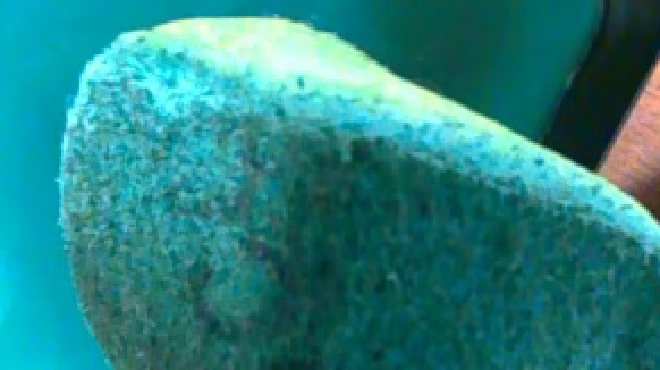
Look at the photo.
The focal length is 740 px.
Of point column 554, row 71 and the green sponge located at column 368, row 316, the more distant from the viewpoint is point column 554, row 71.
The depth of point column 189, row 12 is twenty-two centimetres.
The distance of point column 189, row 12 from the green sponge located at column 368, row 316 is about eighteen centimetres.
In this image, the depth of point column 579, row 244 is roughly six centimetres.
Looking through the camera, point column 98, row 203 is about seven centimetres away.
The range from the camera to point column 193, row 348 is seven centimetres.
